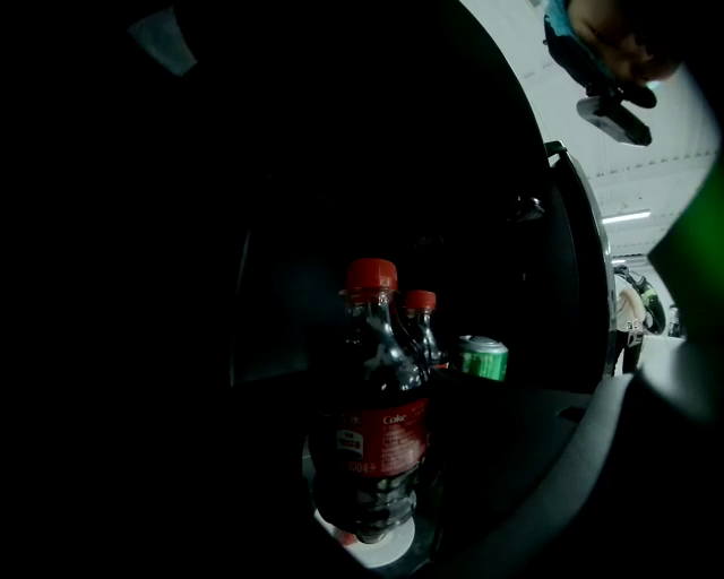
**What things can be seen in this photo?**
There are two cola bottles with red caps, a green can, and part of a person wearing a cap.

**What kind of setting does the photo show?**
A dark compartment in a bright room

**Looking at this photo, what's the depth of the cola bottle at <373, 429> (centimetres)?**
about 8.0 cm

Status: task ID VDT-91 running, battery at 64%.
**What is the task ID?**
VDT-91

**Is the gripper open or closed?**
It's too dark to tell whether the gripper is open or closed.

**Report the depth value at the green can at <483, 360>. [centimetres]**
about 14.1 cm

